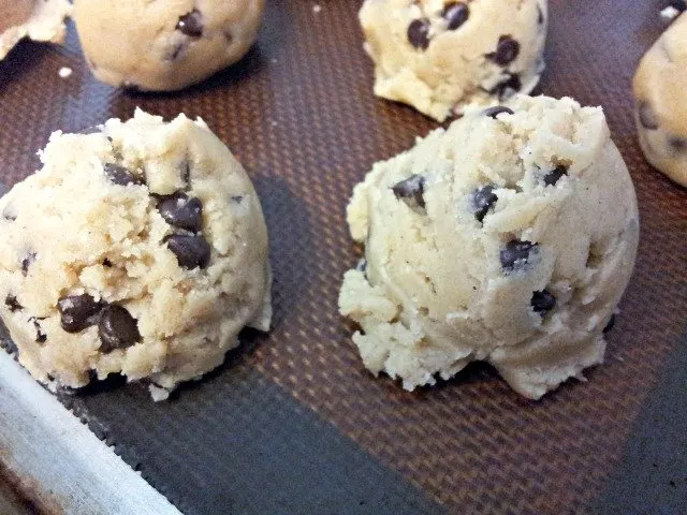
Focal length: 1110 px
From the image, the width of the chocolate chip cookie dough ball at x=494, y=248 is estimated at 5.5 cm.
The chocolate chip at x=117, y=328 and the chocolate chip cookie dough ball at x=494, y=248 are 6.3 cm apart.
